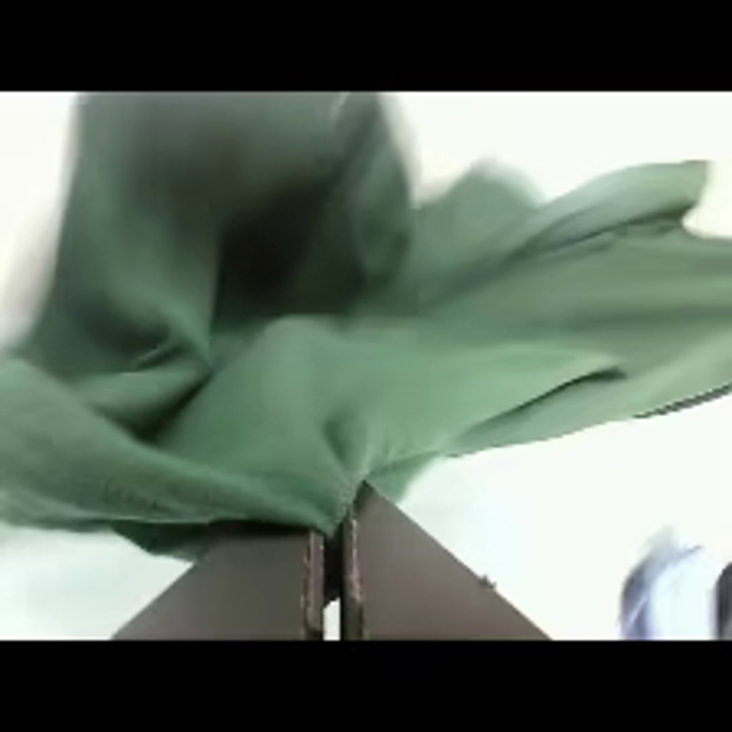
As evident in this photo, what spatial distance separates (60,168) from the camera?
1.049 feet

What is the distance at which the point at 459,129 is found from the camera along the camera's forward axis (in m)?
0.498

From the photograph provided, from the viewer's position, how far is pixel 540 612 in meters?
0.620

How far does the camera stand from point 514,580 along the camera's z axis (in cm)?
59.6

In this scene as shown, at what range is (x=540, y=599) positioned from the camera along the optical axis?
62.0 cm
